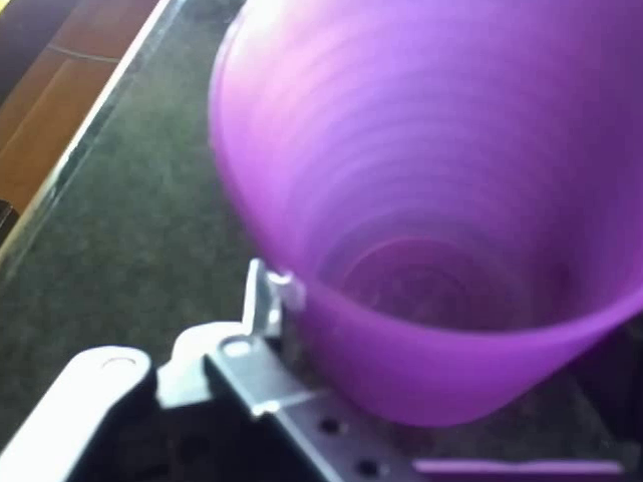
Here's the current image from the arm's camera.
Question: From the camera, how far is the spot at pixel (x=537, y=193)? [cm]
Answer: Approximately 15.2 cm.

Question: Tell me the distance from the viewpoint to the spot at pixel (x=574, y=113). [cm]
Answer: Depth: 13.3 cm.

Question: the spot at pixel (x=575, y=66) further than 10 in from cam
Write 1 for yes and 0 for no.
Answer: 0

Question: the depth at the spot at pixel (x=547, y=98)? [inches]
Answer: That's 5.3 in.

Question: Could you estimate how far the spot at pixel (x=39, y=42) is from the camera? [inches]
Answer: Its depth is about 20.1 in.

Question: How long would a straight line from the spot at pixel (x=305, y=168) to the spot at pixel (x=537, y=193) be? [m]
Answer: Around 0.048 m, point to point.

